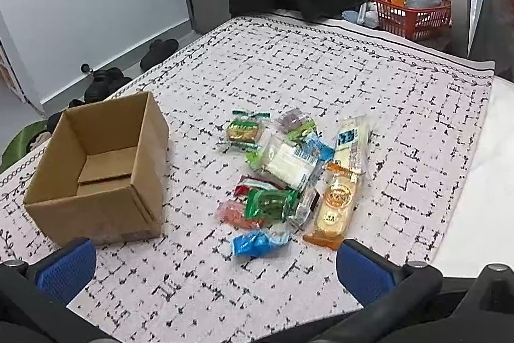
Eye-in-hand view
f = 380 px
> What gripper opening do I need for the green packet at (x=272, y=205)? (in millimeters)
35
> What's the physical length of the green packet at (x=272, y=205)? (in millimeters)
60
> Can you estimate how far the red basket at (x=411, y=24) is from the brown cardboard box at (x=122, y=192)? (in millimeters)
669
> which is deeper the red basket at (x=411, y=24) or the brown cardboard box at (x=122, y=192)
red basket
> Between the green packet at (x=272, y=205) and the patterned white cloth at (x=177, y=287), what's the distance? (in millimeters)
141
